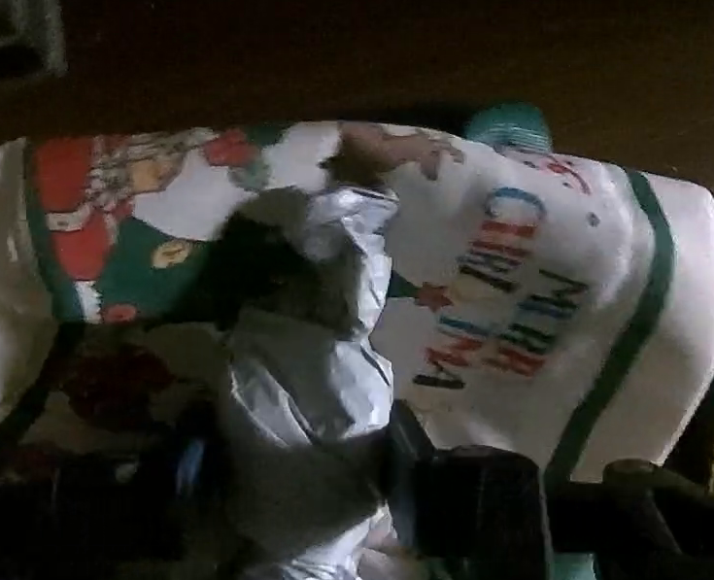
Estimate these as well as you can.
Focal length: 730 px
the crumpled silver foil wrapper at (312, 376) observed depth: 12.2 centimetres.
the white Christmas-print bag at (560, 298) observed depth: 15.3 centimetres.
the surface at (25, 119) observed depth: 17.2 centimetres.
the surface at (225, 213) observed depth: 13.3 centimetres.
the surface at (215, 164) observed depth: 13.2 centimetres.
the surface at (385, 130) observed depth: 14.1 centimetres.
